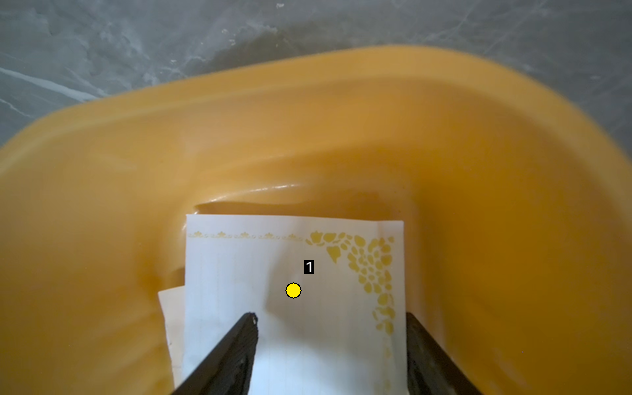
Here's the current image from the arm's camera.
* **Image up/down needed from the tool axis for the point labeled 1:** Up
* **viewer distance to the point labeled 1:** 10 cm
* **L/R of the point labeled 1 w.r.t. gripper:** Left
